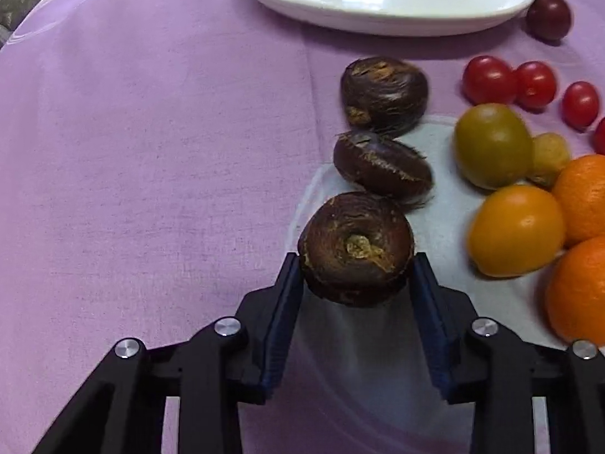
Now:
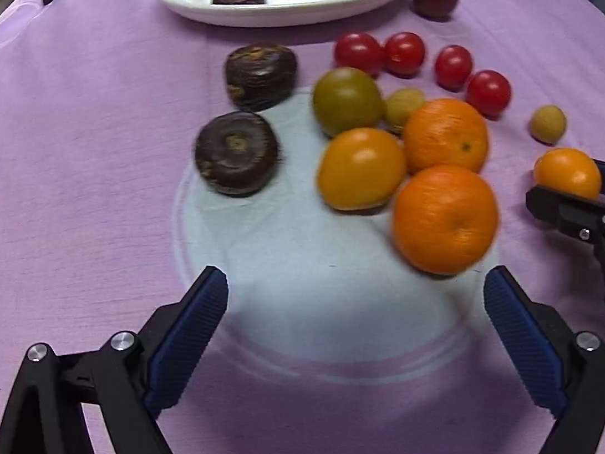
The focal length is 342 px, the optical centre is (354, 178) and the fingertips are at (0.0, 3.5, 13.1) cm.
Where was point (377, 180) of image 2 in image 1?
[542, 250]
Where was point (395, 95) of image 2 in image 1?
[541, 143]
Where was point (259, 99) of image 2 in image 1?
[389, 127]
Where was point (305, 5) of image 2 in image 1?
[421, 16]
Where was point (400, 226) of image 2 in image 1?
[555, 298]
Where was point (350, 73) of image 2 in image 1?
[497, 112]
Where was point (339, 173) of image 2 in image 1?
[499, 239]
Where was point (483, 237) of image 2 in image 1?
out of view
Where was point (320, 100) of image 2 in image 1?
[472, 144]
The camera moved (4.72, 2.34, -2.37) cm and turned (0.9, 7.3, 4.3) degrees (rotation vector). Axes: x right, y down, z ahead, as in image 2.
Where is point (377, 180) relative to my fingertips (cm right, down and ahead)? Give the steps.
Same point in image 1: (542, 250)
Lens distortion: too large to triangulate
Depth ≈ 14.3 cm
Right of the camera = (x - centre x) * depth / focal length = (377 - 354) * 14.3 / 342 = 1.0 cm
Down from the camera = (y - centre y) * depth / focal length = (180 - 178) * 14.3 / 342 = 0.1 cm
From the fingertips = (right, down, depth) - fingertips = (1.0, 0.1, 14.3) - (0.0, 3.5, 13.1) = (1.0, -3.4, 1.2) cm
Is that point where the fingertips would close? no
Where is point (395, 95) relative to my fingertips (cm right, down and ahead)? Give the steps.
Same point in image 1: (541, 143)
Lens distortion: too large to triangulate
Depth ≈ 18.1 cm
Right of the camera = (x - centre x) * depth / focal length = (395 - 354) * 18.1 / 342 = 2.2 cm
Down from the camera = (y - centre y) * depth / focal length = (95 - 178) * 18.1 / 342 = -4.4 cm
From the fingertips = (right, down, depth) - fingertips = (2.2, -4.4, 18.1) - (0.0, 3.5, 13.1) = (2.2, -7.9, 5.0) cm
Is that point where the fingertips would close? no
